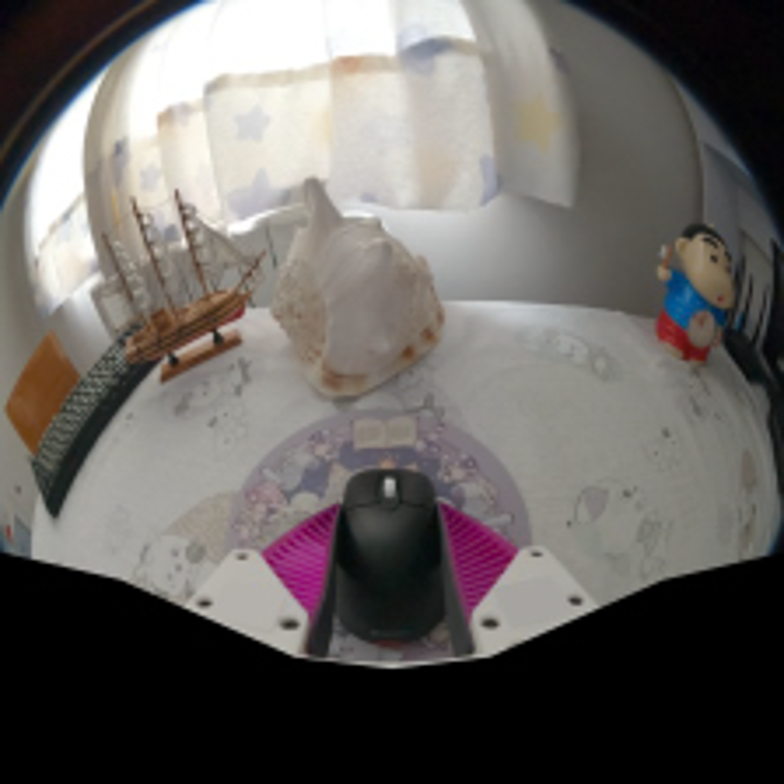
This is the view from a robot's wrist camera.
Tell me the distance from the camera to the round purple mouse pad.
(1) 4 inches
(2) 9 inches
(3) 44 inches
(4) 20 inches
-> (2)
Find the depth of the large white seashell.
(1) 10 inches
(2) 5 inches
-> (1)
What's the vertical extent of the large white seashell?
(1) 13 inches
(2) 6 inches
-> (2)
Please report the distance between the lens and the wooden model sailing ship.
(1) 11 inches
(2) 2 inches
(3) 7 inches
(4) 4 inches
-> (1)
